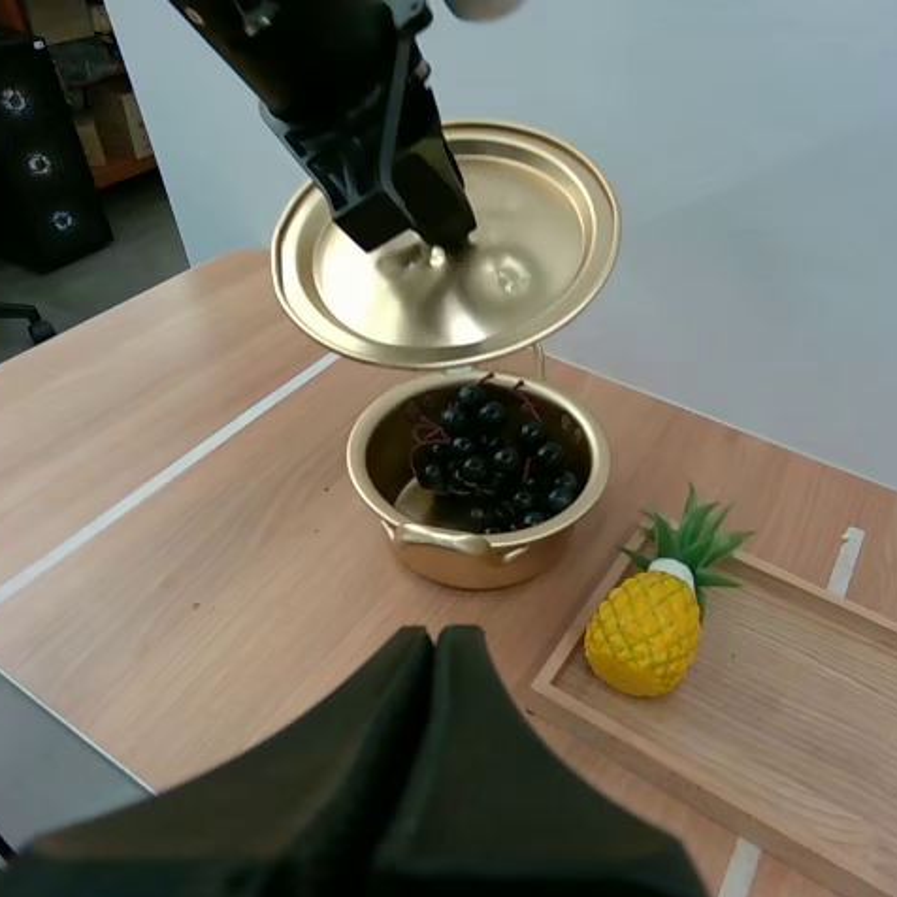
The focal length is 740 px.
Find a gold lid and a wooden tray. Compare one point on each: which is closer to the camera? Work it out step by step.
Gold lid: at (400, 302), depth ≈ 35.1 cm
Wooden tray: at (879, 758), depth ≈ 39.3 cm
Compare the depths: 35.1 < 39.3
Closer to the camera: gold lid
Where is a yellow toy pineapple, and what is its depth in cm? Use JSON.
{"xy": [643, 632], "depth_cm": 37.9}
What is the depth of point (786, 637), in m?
0.447
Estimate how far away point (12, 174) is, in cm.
179.7
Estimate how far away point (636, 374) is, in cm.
63.0
